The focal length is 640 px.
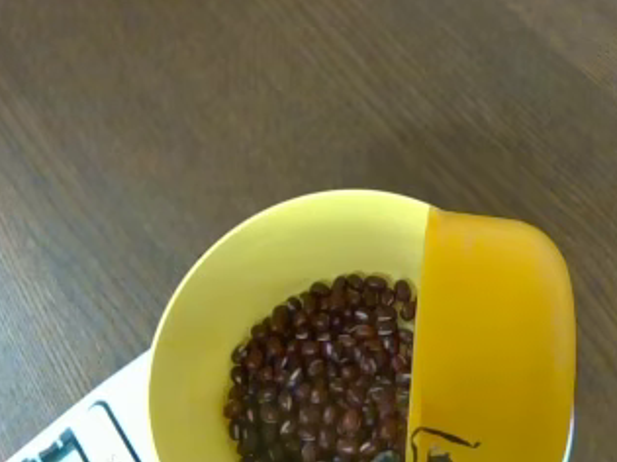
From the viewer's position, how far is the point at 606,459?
0.24 meters

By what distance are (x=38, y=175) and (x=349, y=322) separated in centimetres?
21.1

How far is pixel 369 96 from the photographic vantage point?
0.34 meters

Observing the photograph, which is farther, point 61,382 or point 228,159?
point 228,159

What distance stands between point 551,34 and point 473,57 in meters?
0.05

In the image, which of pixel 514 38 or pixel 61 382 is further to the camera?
pixel 514 38

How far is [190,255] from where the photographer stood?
1.057ft

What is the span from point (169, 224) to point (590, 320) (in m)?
0.21

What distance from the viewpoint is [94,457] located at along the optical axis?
0.871ft

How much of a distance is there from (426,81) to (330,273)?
0.14m

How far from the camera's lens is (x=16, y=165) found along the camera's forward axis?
1.217 feet

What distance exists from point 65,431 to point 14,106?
0.663 feet

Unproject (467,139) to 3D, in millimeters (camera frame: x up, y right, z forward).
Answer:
(46, 81, 317)

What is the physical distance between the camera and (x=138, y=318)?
0.31m

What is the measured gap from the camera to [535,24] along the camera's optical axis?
34.0cm

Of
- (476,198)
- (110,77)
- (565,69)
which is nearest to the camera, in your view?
(476,198)

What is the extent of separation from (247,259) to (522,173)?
0.15 m

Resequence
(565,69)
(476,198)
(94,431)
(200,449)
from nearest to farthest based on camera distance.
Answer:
(200,449), (94,431), (476,198), (565,69)

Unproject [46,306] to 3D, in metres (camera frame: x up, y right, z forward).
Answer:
(-0.036, -0.122, 0.327)

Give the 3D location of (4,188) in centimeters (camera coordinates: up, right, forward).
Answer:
(2.1, -15.6, 36.5)

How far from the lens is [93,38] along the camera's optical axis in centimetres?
40.4

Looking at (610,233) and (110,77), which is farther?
(110,77)

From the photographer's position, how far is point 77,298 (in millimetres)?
325
